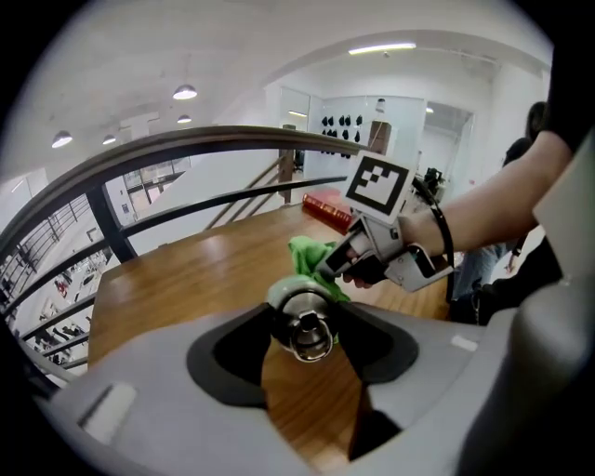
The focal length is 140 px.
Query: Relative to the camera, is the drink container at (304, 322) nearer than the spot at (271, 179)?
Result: Yep.
